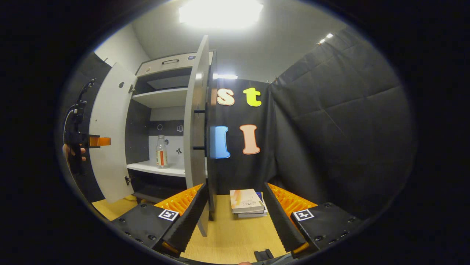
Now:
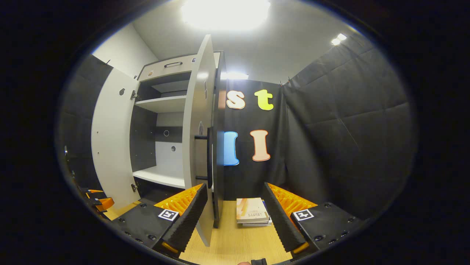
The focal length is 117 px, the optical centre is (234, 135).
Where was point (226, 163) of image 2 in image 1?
[218, 156]
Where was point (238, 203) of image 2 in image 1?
[231, 194]
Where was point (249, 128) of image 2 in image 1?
[238, 123]
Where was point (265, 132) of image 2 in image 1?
[254, 127]
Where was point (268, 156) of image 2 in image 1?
[257, 150]
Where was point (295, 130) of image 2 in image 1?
[283, 124]
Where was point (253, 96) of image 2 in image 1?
[242, 93]
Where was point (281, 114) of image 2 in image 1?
[268, 110]
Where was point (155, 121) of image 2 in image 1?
[149, 116]
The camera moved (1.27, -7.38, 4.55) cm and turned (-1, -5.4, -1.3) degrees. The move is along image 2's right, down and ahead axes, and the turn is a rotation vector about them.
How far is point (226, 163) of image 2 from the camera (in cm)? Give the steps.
Same point in image 1: (218, 156)
Lens distortion: too large to triangulate
Estimated depth ≈ 88.4 cm
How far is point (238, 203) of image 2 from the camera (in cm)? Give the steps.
Same point in image 1: (231, 194)
Lens distortion: too large to triangulate
Estimated depth ≈ 68.1 cm
